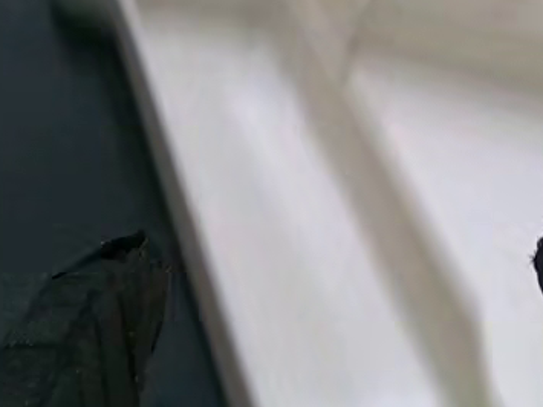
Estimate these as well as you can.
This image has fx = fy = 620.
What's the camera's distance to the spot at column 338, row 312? 15.4 centimetres
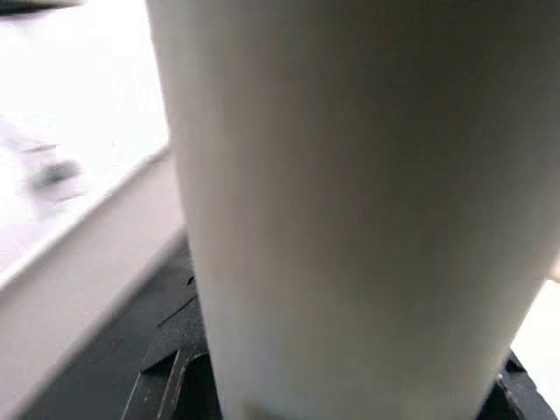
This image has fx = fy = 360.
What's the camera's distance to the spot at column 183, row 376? 6.3 centimetres
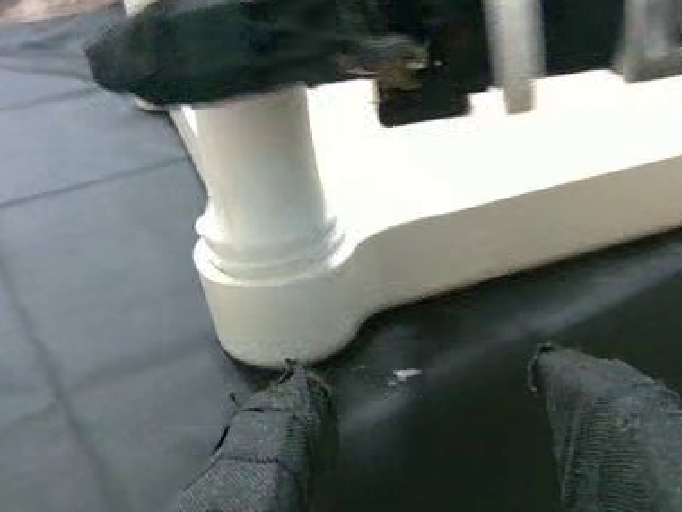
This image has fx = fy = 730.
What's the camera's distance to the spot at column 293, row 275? 25.0 centimetres
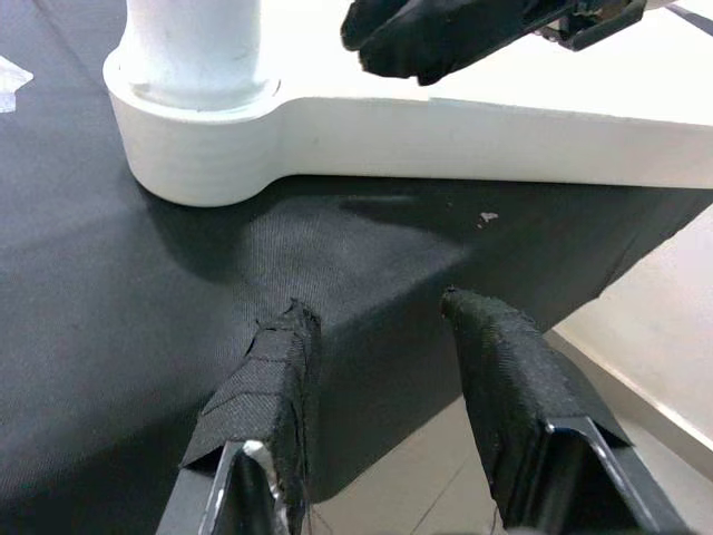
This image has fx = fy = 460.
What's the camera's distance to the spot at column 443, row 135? 18.0 centimetres
